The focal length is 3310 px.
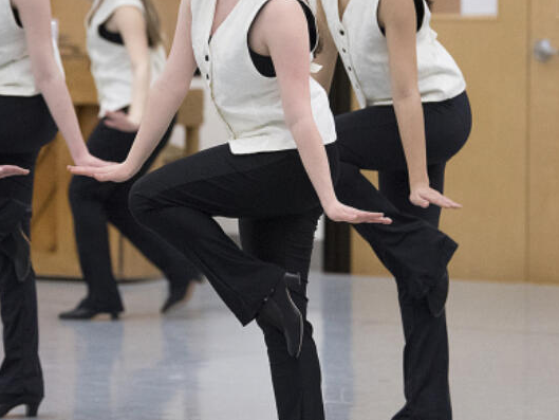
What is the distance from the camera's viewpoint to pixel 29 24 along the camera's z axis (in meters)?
9.24

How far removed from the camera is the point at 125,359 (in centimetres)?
1154

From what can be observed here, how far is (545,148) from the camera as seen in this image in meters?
15.1

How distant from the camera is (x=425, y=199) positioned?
821cm

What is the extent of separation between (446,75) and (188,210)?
164 cm

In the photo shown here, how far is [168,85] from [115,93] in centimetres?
561

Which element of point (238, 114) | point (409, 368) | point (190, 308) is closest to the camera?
point (238, 114)

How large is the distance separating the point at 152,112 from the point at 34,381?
215 centimetres

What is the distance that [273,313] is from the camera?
736 cm

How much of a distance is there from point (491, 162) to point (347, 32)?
6601mm

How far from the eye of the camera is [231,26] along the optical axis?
733 cm

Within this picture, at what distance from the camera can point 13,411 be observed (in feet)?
32.8

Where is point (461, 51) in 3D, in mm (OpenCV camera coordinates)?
(841, -734, 15320)

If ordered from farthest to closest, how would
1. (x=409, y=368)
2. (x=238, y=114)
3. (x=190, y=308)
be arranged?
1. (x=190, y=308)
2. (x=409, y=368)
3. (x=238, y=114)

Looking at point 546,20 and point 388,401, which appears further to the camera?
point 546,20

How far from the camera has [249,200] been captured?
7363 mm

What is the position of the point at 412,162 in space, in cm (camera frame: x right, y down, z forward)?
(34, -12, 842)

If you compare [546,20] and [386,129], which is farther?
[546,20]

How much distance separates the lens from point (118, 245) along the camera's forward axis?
15081mm

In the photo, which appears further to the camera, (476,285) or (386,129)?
(476,285)

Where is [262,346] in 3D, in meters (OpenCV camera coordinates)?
(-0.06, 0.49, 11.87)

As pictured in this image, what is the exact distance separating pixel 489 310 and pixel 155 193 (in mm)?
6428

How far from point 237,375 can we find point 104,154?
6.98 feet
